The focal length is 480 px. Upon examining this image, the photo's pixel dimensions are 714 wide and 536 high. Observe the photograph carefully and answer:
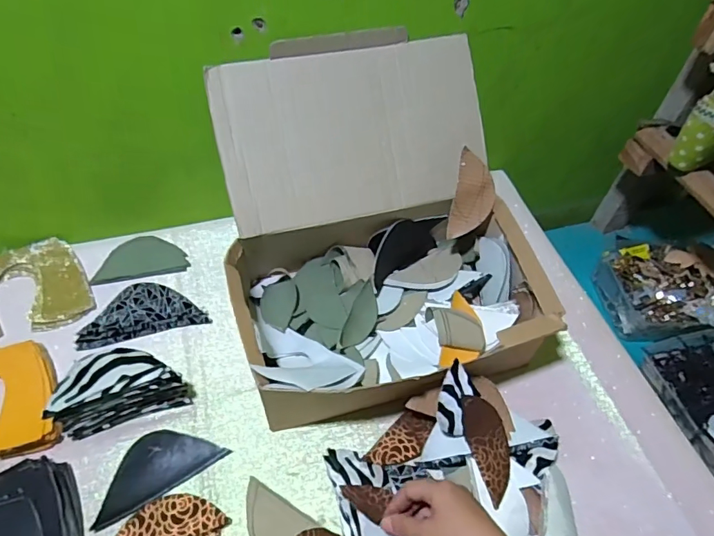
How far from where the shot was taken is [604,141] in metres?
0.808

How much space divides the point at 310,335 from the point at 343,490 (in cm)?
16.8

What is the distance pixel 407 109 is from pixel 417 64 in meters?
0.052

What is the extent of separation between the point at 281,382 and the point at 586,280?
59.6 cm

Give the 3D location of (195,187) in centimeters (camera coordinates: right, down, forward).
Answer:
(-22.4, -11.1, 66.2)

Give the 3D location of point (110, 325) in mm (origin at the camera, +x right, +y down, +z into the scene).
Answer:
(-295, 69, 571)

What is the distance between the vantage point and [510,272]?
0.575m

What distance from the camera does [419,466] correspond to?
496 millimetres

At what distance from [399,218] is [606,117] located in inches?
16.84

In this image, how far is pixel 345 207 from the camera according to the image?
1.858 feet

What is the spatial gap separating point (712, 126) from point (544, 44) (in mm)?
220

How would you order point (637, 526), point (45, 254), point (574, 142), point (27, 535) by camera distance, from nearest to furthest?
point (27, 535)
point (637, 526)
point (45, 254)
point (574, 142)

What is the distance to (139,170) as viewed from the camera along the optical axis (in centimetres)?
61.8

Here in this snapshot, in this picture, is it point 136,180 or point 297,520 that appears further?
point 136,180

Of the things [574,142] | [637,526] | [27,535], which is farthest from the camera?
[574,142]

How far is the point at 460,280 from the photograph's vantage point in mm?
597

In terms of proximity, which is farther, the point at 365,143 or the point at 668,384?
the point at 668,384

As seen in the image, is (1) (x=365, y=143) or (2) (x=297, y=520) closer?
(2) (x=297, y=520)

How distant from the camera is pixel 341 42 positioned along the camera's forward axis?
1.779ft

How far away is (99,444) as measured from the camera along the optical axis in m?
0.494

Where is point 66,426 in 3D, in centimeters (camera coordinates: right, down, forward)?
(-28.9, 15.8, 47.6)

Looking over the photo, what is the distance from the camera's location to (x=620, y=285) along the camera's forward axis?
0.733 m

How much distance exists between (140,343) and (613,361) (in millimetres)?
557
